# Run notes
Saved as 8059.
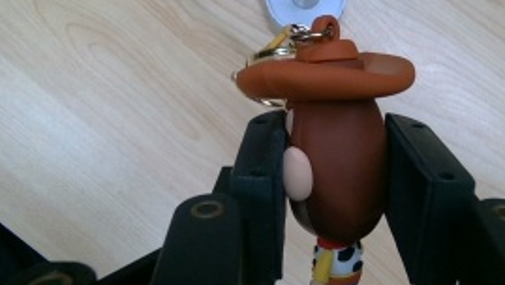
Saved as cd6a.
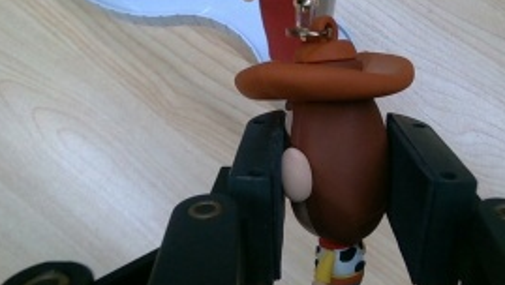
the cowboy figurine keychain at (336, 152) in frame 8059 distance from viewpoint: 9 cm
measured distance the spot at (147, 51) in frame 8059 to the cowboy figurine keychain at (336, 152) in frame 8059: 25 cm
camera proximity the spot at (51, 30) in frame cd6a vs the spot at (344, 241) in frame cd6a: the spot at (344, 241) in frame cd6a
